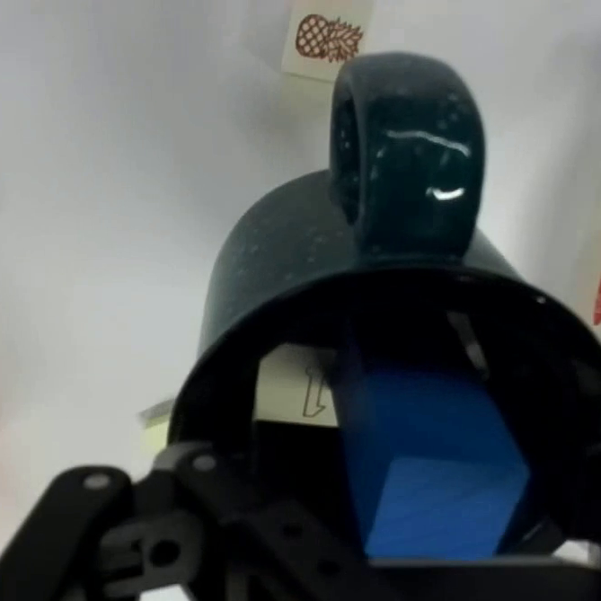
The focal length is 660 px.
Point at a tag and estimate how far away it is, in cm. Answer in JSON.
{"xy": [322, 30], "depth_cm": 25.1}
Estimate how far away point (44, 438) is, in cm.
35.2
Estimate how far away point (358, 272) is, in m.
0.127
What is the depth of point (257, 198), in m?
0.304
